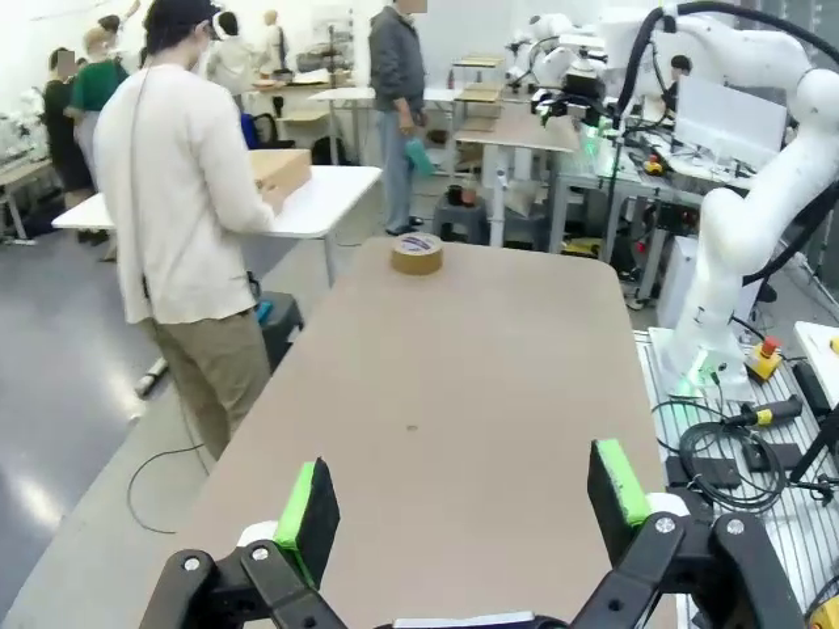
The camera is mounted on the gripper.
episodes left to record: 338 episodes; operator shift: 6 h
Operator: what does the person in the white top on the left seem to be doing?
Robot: They seem to be handling a cardboard box at a white table.
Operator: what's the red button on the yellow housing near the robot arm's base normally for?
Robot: It's normally used as an emergency stop to halt the machine quickly.
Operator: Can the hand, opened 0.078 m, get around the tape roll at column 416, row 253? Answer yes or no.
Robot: no
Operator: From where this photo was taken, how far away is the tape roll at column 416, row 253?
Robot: I'd estimate 0.969 m.
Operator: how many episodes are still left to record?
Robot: There are 338 episodes left to record.
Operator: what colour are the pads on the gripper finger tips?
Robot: They're bright green on black fingers.
